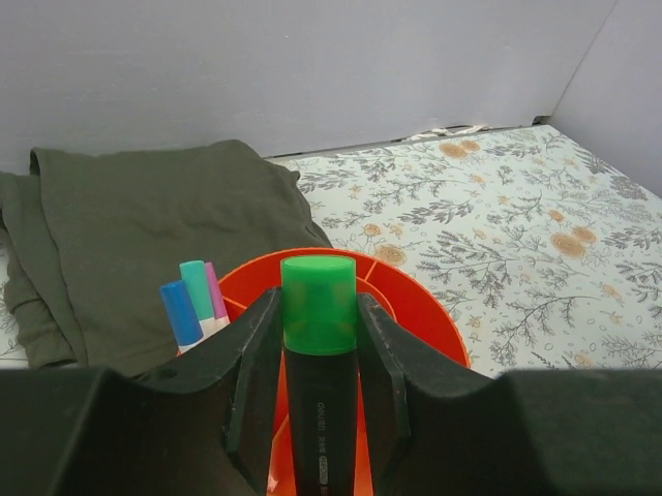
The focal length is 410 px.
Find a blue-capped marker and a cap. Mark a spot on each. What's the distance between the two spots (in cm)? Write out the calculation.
Blue-capped marker: at (176, 297), depth ≈ 18.6 cm
Cap: at (318, 281), depth ≈ 12.5 cm
Gap in the image plane ≈ 6.7 cm
Depth gap = 18.6 − 12.5 = 6.1 cm
Total distance = √(gap in the image plane² + depth gap²) = √(6.7² + 6.1²) = 9.1 cm
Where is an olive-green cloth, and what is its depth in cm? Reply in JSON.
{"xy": [101, 227], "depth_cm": 32.1}
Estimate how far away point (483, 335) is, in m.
0.352
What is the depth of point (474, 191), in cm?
51.2
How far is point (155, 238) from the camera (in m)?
0.330
